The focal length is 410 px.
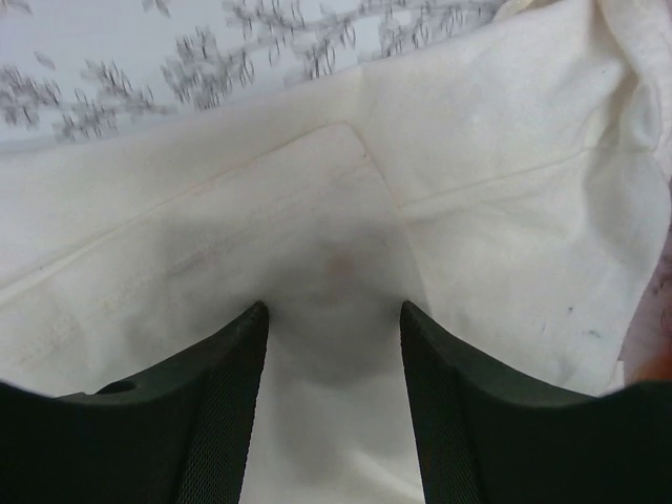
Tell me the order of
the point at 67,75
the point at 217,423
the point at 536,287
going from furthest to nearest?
the point at 536,287 > the point at 67,75 > the point at 217,423

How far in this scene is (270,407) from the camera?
6.15 inches

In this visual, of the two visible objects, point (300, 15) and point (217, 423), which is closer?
point (217, 423)

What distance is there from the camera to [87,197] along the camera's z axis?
0.14 meters

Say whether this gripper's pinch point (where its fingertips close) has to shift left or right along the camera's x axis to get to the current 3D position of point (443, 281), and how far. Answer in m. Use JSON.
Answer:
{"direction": "right", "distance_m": 0.041}

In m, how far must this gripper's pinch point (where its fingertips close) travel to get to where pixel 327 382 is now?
0.03

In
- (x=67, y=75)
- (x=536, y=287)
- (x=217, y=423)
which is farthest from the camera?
(x=536, y=287)

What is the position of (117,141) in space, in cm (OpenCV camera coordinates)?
(-7.2, -3.8, 13.5)

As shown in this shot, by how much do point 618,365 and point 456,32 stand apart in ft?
0.49

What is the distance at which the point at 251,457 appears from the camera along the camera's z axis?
0.518ft

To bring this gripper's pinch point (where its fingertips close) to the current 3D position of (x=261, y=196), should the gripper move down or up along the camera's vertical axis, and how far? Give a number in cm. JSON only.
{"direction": "up", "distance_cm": 3.9}

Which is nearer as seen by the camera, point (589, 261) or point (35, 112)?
point (35, 112)

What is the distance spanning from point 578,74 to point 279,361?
0.485ft

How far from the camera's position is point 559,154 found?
0.15m

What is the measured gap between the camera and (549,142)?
14.6cm

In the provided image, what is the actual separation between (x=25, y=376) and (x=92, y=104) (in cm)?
9.8

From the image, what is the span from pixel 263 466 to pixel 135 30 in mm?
161

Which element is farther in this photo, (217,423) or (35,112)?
(35,112)

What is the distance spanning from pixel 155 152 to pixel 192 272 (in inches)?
1.65

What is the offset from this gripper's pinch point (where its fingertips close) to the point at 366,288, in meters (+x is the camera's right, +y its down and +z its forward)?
(0.013, -0.008, 0.002)

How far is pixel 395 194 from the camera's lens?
0.15m

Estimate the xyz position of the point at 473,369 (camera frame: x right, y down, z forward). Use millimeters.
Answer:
(28, 23, 85)

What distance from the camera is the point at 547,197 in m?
0.15

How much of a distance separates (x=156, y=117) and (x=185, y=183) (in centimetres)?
2.4

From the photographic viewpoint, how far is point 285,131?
0.14 m

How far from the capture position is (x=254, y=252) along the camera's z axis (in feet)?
0.47

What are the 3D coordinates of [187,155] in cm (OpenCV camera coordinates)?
(-5.0, -3.4, 13.7)
